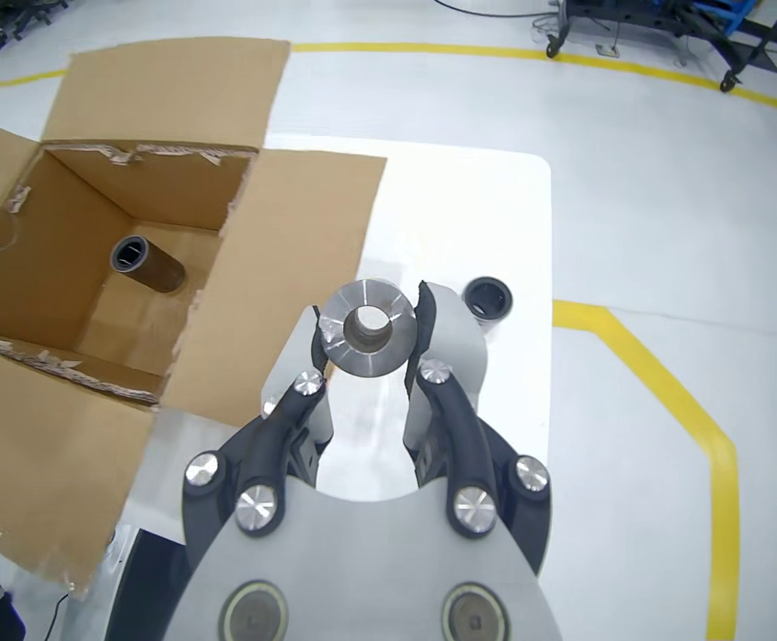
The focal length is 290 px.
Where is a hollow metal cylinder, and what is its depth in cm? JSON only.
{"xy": [136, 257], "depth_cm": 36.1}
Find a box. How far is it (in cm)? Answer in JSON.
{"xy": [152, 141], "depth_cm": 27.5}
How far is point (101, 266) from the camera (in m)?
0.404
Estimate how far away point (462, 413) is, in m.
0.074
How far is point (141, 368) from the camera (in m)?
0.362
